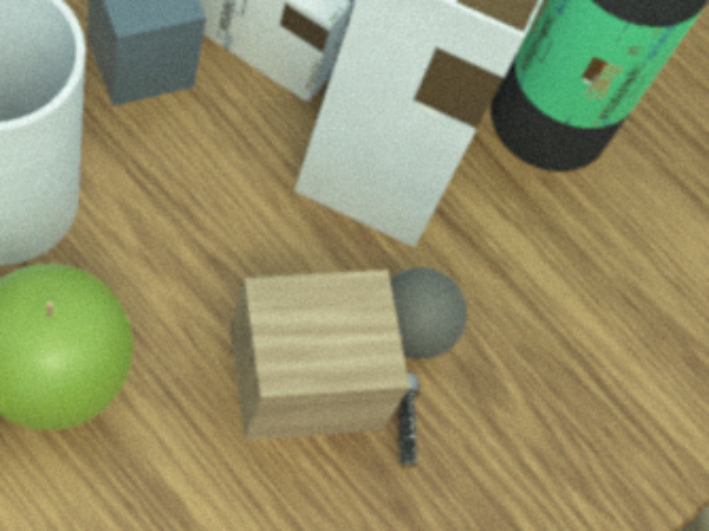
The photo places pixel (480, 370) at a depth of 0.619 m.
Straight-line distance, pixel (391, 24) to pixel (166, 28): 0.129 m.
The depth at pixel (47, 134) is 0.518 m.
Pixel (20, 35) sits 0.558 m from the camera.
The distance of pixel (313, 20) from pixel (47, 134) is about 0.150 m.
